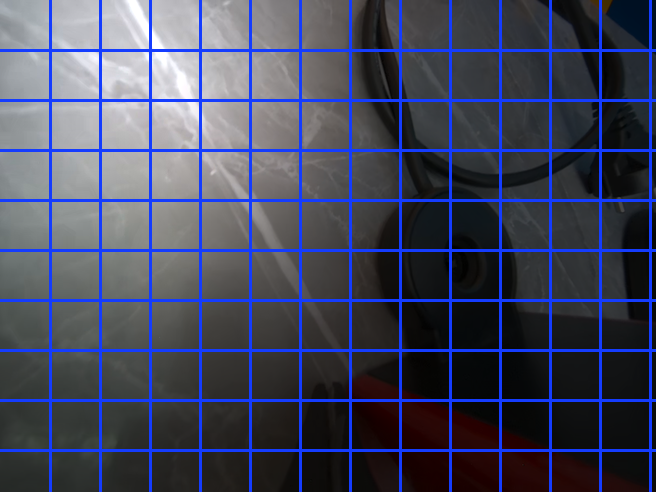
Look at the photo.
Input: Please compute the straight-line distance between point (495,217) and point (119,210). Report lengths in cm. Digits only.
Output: 14.5
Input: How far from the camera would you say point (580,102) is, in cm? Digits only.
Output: 20.0
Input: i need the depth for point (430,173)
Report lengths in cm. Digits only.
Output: 13.5
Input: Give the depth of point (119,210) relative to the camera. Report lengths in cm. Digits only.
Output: 8.7
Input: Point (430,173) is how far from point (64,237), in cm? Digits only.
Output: 14.2
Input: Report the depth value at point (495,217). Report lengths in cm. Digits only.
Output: 12.3
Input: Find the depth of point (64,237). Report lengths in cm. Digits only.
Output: 8.1
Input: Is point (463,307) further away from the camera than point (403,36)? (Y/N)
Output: N
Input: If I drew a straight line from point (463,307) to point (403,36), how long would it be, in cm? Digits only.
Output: 13.2
